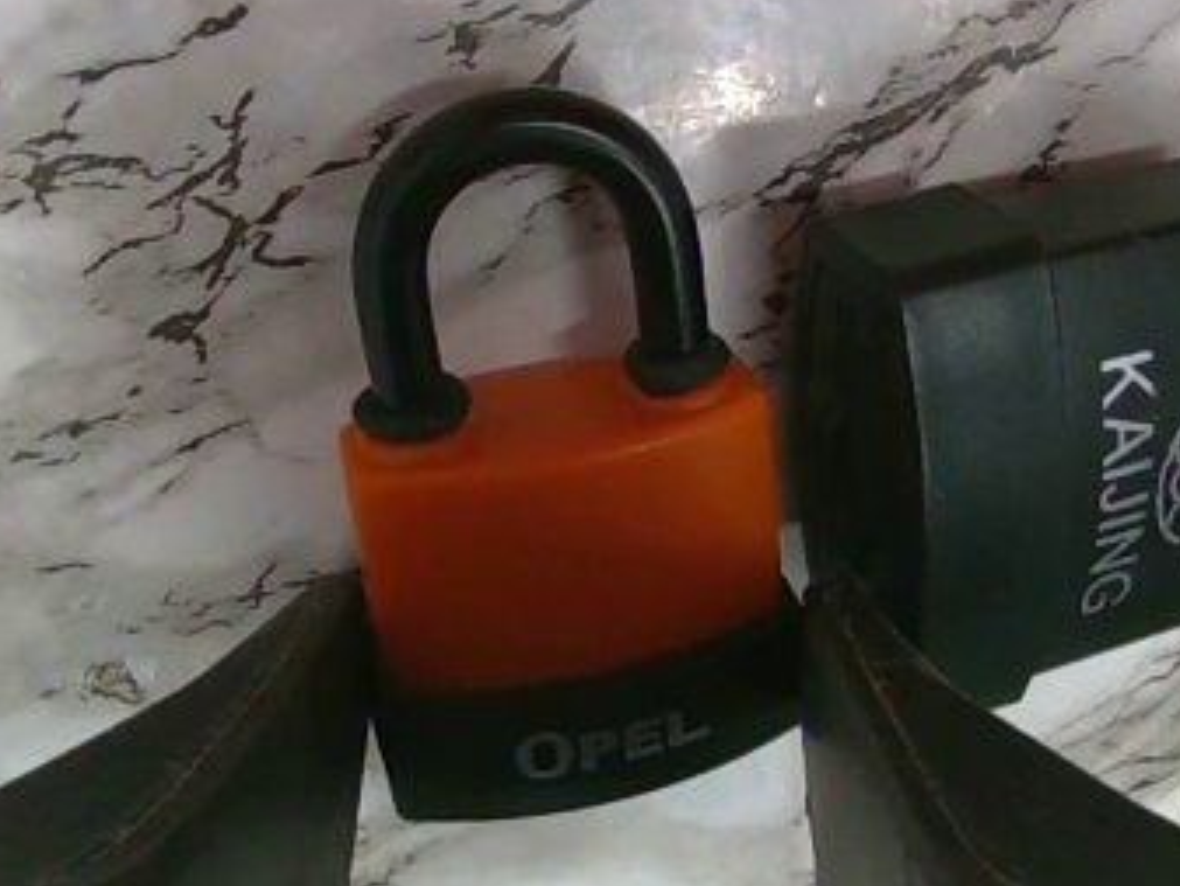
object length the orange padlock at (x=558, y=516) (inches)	2.8
